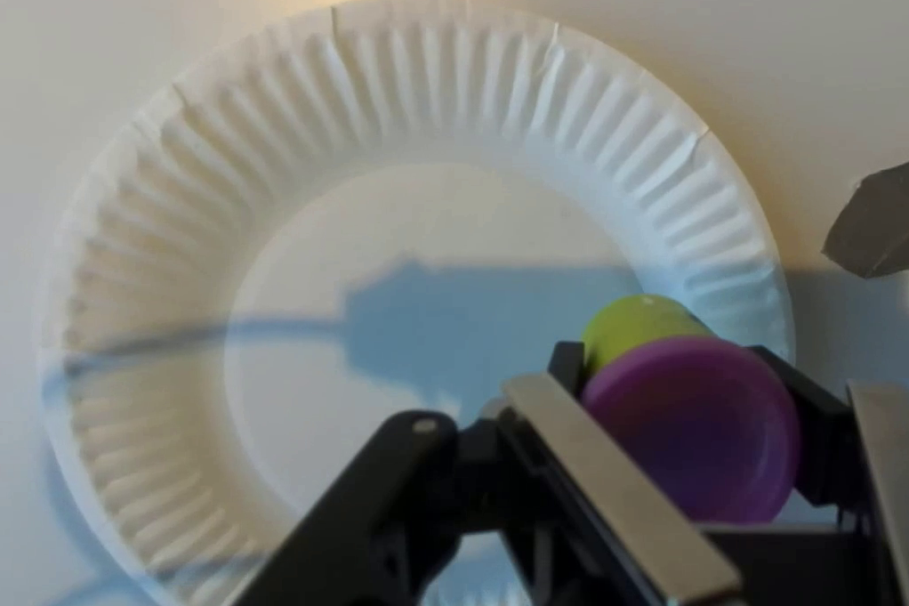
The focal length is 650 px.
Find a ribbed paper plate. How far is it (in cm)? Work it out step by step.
Pixel: (399, 109)
Opposite edges: (44, 404), (697, 118)
Apparent size = √((697 − 44)² + (404 − 118)²) = 713 px
Real size ≈ 20.4 cm
Distance = focal length × real size / apparent size = 650 × 20.4 / 713 = 18.6 cm
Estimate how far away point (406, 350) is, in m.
0.212
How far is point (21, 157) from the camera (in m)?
0.185
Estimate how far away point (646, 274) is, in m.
0.212
